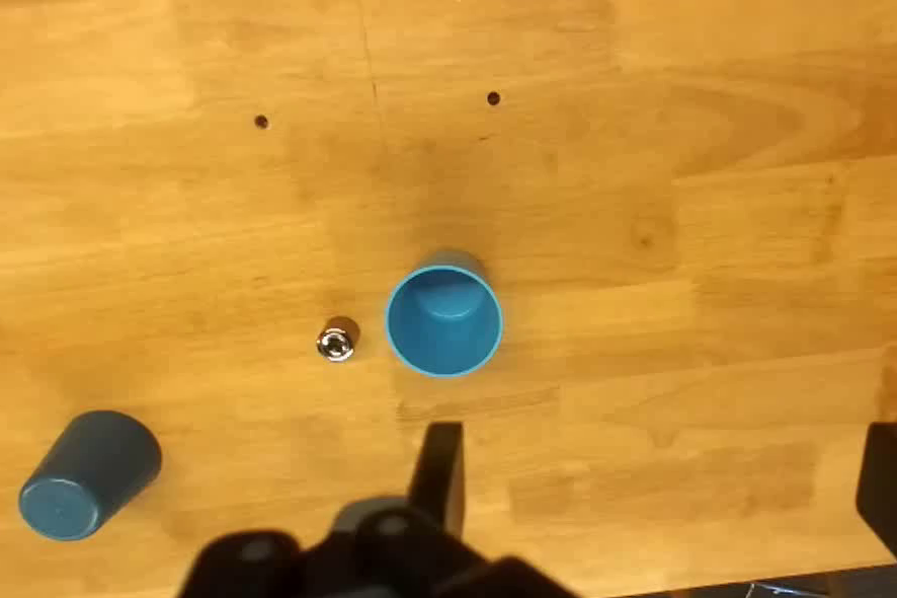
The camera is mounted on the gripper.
From the camera's view, compared with the upright light-blue cup at (444, 323), is the inverted dark-blue cup at (90, 474) right or left?
a) right b) left
b
Based on the image, is the inverted dark-blue cup at (90, 474) more than 0.17 m across?
a) Yes b) No
b
Which direction, right or left, would a robot push the metal socket to get it to the inverted dark-blue cup at (90, 474)?
a) right b) left
b
Tell me if the upright light-blue cup at (444, 323) is up or down from the inverted dark-blue cup at (90, 474) in this photo.
a) down b) up
b
Image-space vertical direction needed to move the inverted dark-blue cup at (90, 474) onto the metal socket: up or down?
a) up b) down
a
